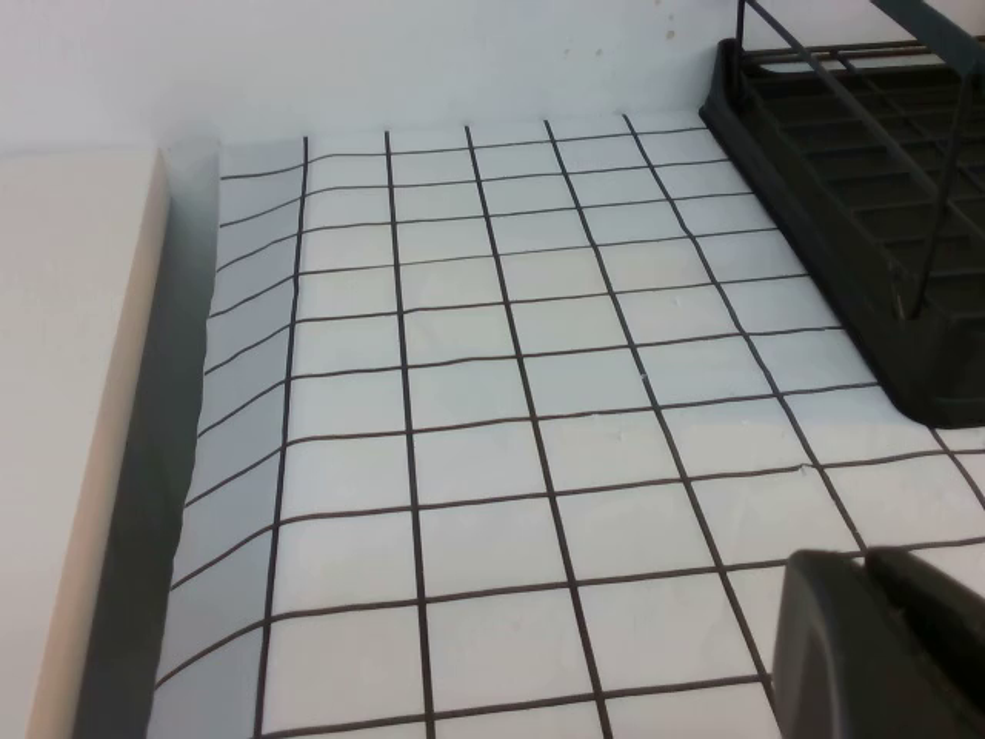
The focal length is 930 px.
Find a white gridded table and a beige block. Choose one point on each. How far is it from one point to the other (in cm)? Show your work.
White gridded table: at (464, 401), depth ~ 37.3 cm
Beige block: at (62, 433), depth ~ 36.2 cm
Gap in the image plane ~ 15.4 cm
Depth gap = 37.3 - 36.2 = 1.1 cm
Straight-line distance = sqrt(gap in the image plane**2 + depth gap**2) = sqrt(15.4**2 + 1.1**2) = 15.4 cm
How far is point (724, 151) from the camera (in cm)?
52.8
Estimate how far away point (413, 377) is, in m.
0.384
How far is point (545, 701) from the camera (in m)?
0.273
